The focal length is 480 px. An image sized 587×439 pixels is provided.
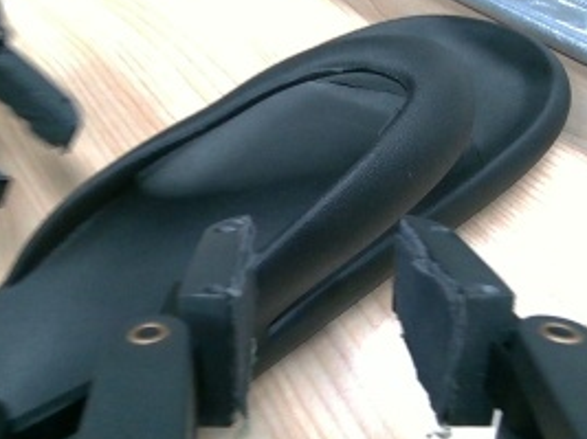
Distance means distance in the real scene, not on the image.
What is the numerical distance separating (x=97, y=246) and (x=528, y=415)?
0.162 metres

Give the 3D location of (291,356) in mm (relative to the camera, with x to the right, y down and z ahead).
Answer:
(-1, 48, 167)

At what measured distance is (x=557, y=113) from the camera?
0.589ft

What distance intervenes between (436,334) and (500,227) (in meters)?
0.113

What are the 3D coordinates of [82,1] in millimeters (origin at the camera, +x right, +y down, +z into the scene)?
(-149, -155, 337)

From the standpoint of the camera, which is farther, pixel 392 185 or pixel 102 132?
pixel 102 132

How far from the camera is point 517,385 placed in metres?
0.068

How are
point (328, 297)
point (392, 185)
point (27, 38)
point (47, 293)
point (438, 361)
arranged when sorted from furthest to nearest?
point (27, 38) > point (47, 293) > point (328, 297) > point (392, 185) > point (438, 361)

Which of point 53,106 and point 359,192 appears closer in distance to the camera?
point 359,192

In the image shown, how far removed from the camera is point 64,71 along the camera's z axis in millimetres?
295

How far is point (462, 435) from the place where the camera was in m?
0.143

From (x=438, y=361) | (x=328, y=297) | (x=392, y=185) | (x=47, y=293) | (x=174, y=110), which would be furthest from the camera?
(x=174, y=110)

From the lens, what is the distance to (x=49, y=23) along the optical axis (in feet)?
1.085

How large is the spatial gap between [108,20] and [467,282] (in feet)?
1.040

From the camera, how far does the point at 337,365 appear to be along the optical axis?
162 mm

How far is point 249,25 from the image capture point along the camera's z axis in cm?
27.9

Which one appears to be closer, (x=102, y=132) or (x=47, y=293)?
(x=47, y=293)

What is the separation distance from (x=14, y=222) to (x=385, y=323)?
186 mm

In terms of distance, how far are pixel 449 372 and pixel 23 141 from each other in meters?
0.269

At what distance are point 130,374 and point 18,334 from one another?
133 millimetres

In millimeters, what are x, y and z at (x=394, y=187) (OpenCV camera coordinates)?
(27, -9, 129)

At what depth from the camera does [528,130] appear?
0.175 meters

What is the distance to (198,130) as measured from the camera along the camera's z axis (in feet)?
0.676
